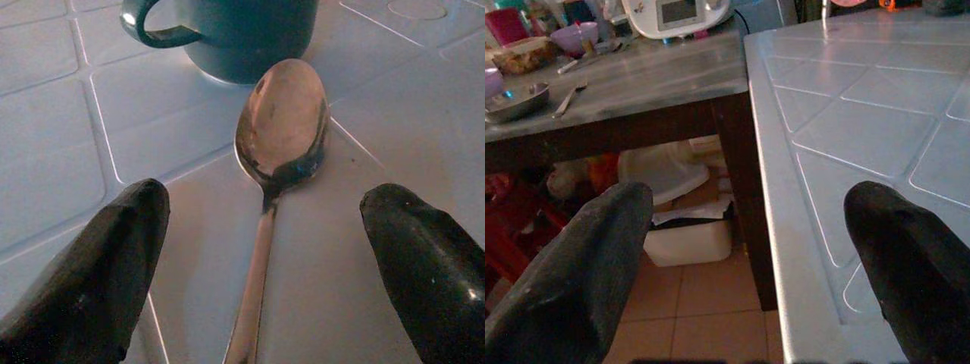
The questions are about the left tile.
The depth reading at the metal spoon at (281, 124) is 0.120 metres.
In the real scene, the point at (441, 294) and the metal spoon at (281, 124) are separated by 0.077 metres, point to point.
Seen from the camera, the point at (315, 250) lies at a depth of 0.105 metres.
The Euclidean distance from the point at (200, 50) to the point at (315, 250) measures 0.109 metres.
